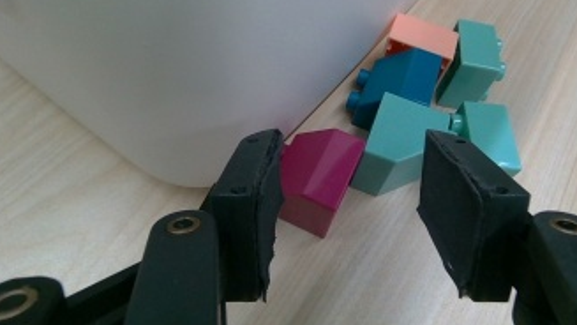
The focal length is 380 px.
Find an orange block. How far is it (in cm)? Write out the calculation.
Position in the image: (424, 37)
Endpoints: (388, 32), (455, 48)
Span in pixels = √((455 - 388)² + (48 - 32)²) = 69 px
Real span ≈ 3.2 cm
Depth = focal length × real span / span in pixels = 380 × 3.2 / 69 = 17.6 cm
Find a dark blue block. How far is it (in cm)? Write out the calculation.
Position in the image: (401, 82)
Endpoints: (347, 104), (440, 67)
Span in pixels = √((440 - 347)² + (104 - 67)²) = 100 px
Real span ≈ 4.6 cm
Depth = focal length × real span / span in pixels = 380 × 4.6 / 100 = 17.5 cm
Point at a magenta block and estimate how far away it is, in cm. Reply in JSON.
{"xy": [322, 177], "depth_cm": 13.7}
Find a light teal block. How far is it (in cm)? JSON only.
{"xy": [397, 158], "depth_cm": 14.4}
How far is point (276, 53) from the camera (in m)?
0.112
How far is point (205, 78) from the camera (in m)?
0.098
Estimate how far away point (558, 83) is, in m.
0.220
